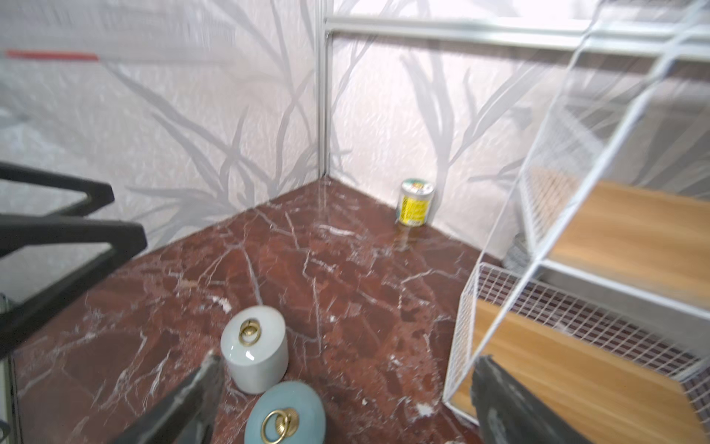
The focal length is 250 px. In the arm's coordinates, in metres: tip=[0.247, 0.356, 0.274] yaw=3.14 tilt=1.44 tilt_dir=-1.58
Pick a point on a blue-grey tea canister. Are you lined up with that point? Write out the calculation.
Blue-grey tea canister: pixel (287, 418)
Going straight down, the gripper lands: below the picture
Error right in the picture ~ -0.050 m
Error up in the picture ~ 0.046 m
Picture right, in the arm's axes = (cos(yaw), sin(yaw)) = (cos(3.14), sin(3.14)) = (-1.000, 0.002)
Picture up, in the arm's axes = (-sin(yaw), cos(yaw)) = (-0.002, -1.000)
Move = error right * picture right + error up * picture up = -0.050 * (-1.000, 0.002) + 0.046 * (-0.002, -1.000) = (0.050, -0.046) m
New position = tip + move = (0.247, 0.356) + (0.050, -0.046) = (0.297, 0.310) m
Length of the move = sqrt(0.050**2 + (-0.046)**2) = 0.068 m
Lined up (within 0.02 m)? 0.068 >= 0.02, so no
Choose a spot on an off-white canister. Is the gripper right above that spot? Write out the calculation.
Off-white canister: pixel (255, 349)
Going straight down, the gripper lands: below the picture
Error right in the picture ~ -0.100 m
Error up in the picture ~ 0.111 m
Picture right, in the arm's axes = (cos(yaw), sin(yaw)) = (cos(3.14), sin(3.14)) = (-1.000, 0.002)
Picture up, in the arm's axes = (-sin(yaw), cos(yaw)) = (-0.002, -1.000)
Move = error right * picture right + error up * picture up = -0.100 * (-1.000, 0.002) + 0.111 * (-0.002, -1.000) = (0.100, -0.111) m
New position = tip + move = (0.247, 0.356) + (0.100, -0.111) = (0.347, 0.245) m
Length of the move = sqrt(0.100**2 + (-0.111)**2) = 0.149 m
Lined up (within 0.02 m)? 0.149 >= 0.02, so no
